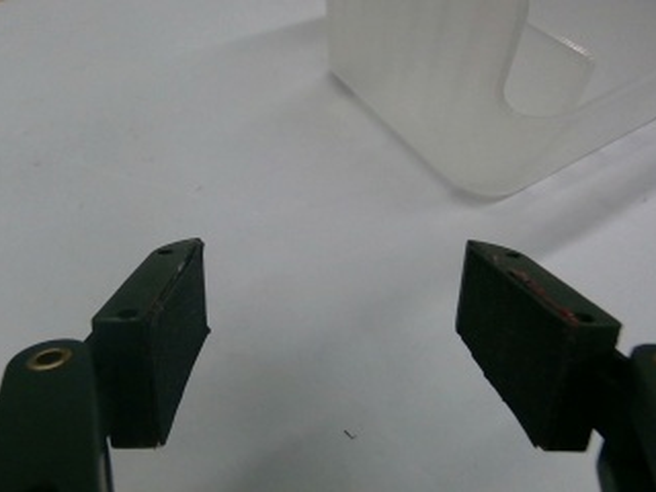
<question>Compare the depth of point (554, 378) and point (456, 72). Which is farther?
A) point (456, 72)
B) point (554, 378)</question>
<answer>A) point (456, 72)</answer>
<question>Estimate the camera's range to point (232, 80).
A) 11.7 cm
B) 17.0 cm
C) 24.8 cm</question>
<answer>C) 24.8 cm</answer>
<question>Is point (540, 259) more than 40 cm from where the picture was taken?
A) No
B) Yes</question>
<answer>A) No</answer>
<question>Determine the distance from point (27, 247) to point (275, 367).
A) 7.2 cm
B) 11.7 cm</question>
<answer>B) 11.7 cm</answer>
